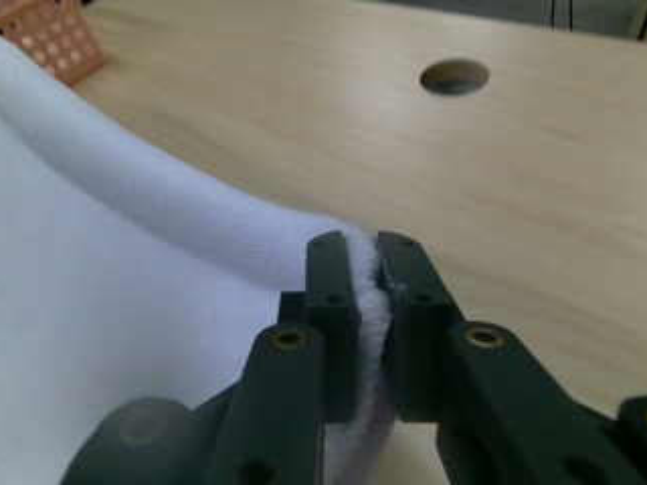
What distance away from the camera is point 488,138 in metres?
0.275

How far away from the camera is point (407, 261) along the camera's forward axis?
0.307 feet

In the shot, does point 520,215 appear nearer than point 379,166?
Yes

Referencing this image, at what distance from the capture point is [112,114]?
39.5 cm

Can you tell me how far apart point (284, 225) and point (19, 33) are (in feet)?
1.388

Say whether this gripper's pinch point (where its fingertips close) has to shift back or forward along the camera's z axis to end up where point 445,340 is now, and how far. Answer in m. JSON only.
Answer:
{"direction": "back", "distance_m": 0.040}

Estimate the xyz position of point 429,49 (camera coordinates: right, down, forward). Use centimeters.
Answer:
(8.5, -15.5, 35.2)

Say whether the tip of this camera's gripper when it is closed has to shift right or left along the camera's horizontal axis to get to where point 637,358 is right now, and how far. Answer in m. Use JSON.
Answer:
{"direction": "right", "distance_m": 0.119}

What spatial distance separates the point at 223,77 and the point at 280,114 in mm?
93

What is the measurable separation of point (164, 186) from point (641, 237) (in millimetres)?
217

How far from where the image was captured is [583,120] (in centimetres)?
26.8

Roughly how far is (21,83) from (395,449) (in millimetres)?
220

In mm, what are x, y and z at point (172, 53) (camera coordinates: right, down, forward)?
(-155, -195, 449)

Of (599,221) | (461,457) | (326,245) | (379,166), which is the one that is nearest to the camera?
(461,457)

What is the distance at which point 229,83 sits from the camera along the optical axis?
0.385 meters

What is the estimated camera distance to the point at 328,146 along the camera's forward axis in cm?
30.1

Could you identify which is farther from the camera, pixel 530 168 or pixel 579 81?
pixel 579 81

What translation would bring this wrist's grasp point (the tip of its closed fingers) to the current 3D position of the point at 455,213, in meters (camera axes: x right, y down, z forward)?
(0.065, -0.023, 0.131)

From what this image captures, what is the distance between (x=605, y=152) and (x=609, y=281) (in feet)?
0.293

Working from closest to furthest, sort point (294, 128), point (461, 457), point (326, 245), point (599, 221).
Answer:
point (461, 457) → point (326, 245) → point (599, 221) → point (294, 128)

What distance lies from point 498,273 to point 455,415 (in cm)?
15.7

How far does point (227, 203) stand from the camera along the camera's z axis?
14.2 centimetres

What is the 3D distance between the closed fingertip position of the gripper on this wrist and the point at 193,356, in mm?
61

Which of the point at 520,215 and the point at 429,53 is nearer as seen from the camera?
the point at 520,215

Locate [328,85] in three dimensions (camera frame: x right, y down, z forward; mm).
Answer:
(4, -125, 349)

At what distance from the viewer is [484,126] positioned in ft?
0.927

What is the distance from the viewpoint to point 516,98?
0.965 feet
